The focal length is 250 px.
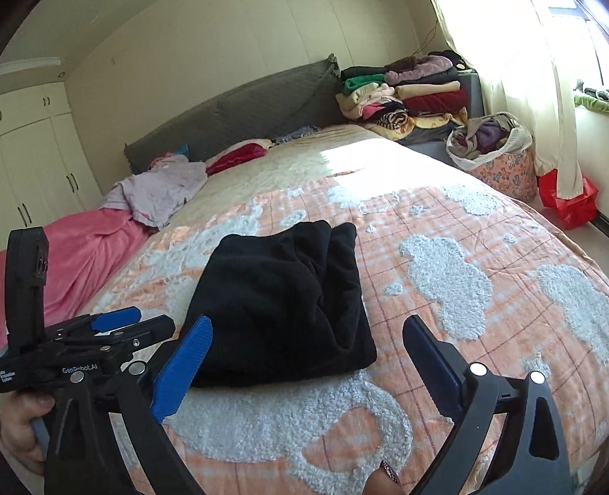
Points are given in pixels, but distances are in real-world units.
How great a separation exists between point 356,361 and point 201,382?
0.158 metres

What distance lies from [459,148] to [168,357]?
153.9 cm

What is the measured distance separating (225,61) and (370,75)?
4.459 feet

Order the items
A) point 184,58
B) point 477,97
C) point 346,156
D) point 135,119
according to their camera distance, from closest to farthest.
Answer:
point 346,156 < point 477,97 < point 184,58 < point 135,119

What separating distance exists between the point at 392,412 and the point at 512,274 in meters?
0.205

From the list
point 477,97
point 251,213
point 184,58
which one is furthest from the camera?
point 184,58

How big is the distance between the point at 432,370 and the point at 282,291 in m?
0.165

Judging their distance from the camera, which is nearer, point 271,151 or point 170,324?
point 170,324

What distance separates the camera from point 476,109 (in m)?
1.182

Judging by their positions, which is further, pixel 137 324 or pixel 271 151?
pixel 271 151

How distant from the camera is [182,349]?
8.1cm

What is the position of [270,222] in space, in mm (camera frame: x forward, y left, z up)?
(533, 75, 55)

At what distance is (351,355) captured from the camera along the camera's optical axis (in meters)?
0.185

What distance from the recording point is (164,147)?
1.879 meters

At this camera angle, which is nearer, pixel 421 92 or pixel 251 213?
pixel 251 213

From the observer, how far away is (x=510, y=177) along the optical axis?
3.060 ft

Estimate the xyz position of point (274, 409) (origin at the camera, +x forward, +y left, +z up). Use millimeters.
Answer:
(182, 27, -144)

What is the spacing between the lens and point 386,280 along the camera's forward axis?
0.900 ft

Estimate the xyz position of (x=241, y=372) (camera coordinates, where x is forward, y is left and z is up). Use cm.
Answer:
(19.5, 5.7, -11.3)

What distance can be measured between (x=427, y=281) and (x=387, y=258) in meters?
0.074

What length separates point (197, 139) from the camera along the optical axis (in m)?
1.880

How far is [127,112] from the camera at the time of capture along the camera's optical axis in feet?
5.844

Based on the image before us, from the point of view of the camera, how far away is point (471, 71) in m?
1.087
